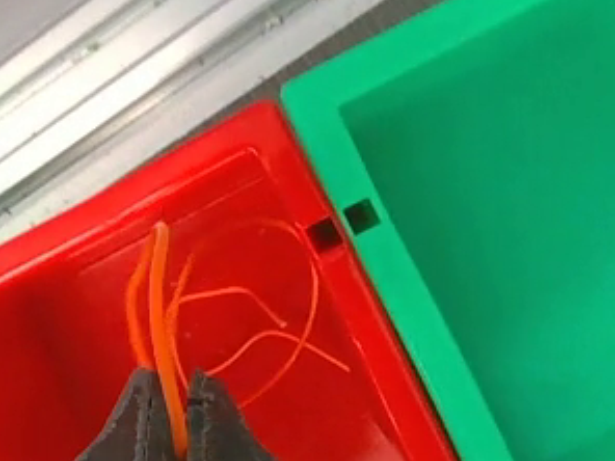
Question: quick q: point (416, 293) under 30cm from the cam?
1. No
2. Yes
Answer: 2. Yes

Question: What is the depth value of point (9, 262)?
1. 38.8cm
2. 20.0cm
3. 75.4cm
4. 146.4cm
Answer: 2. 20.0cm

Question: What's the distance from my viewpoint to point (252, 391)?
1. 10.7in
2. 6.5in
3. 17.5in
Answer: 1. 10.7in

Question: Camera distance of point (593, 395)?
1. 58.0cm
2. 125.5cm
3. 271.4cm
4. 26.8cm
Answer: 4. 26.8cm

